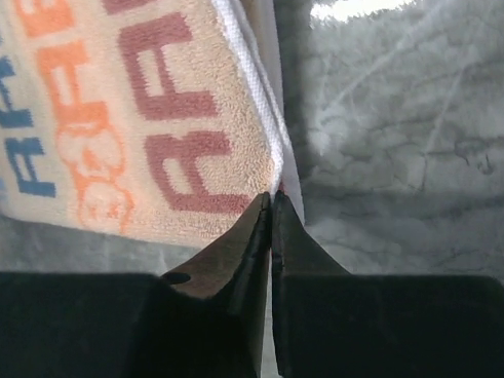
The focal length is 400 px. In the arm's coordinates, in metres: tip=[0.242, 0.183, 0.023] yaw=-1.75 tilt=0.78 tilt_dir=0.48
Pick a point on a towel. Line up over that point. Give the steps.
Towel: at (118, 105)
Where the gripper would land: (291, 193)
Gap right in the image ~ -0.069 m
Gap up in the image ~ 0.033 m
Image right, in the arm's axes = (cos(yaw), sin(yaw)) = (cos(-1.75), sin(-1.75)) = (-0.178, -0.984)
Image up, in the arm's axes = (-sin(yaw), cos(yaw)) = (0.984, -0.178)
Move = gap right * image right + gap up * image up = -0.069 * (-0.178, -0.984) + 0.033 * (0.984, -0.178) = (0.045, 0.062) m
Target = tip + move = (0.242, 0.183) + (0.045, 0.062) = (0.287, 0.245) m
Length of the move = sqrt(0.045**2 + 0.062**2) = 0.077 m
Already lined up (within 0.02 m)? 0.077 >= 0.02, so no
